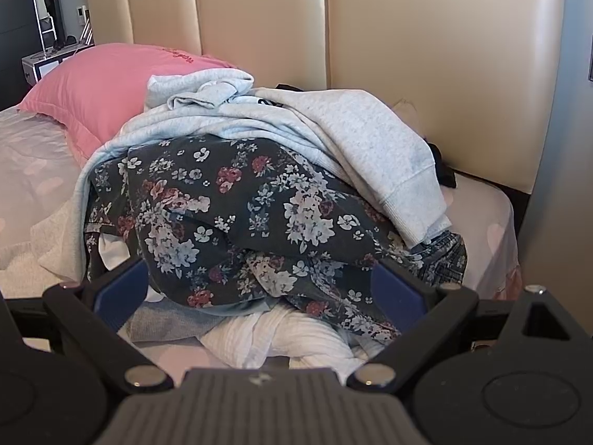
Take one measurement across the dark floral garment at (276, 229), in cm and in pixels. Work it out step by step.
Real span ≈ 15.6 cm
Endpoints: (263, 299), (291, 151)
Span in pixels = sqrt((291 - 263)^2 + (299 - 151)^2) = 151 px
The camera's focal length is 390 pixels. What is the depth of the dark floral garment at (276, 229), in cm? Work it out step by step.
Distance = focal length * real span / span in pixels = 390 * 15.6 / 151 = 40.3 cm
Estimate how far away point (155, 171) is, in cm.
41.7
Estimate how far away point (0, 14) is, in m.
1.922
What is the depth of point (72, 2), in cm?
203.9
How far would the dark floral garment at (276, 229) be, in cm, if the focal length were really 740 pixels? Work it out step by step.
Distance = focal length * real span / span in pixels = 740 * 15.6 / 151 = 76.5 cm
